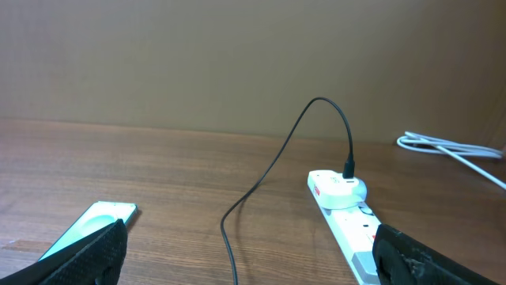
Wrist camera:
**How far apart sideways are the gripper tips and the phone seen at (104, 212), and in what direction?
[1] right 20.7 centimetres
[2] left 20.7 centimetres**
2

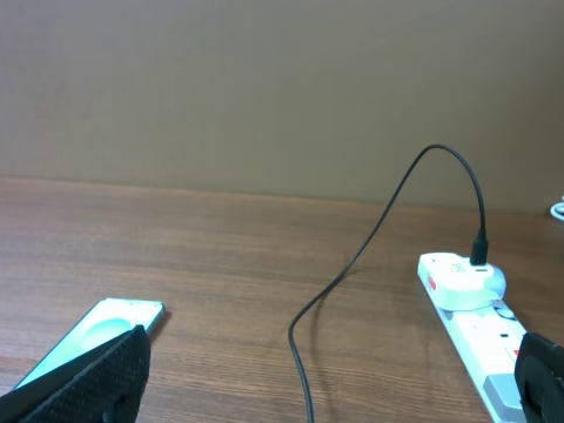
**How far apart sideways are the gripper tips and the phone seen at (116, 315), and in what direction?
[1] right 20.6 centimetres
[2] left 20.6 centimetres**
2

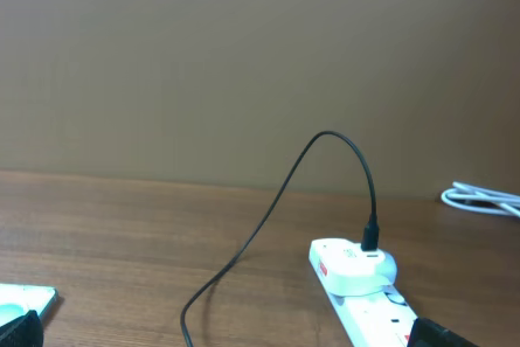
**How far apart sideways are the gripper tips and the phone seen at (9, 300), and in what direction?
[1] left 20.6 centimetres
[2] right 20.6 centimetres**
1

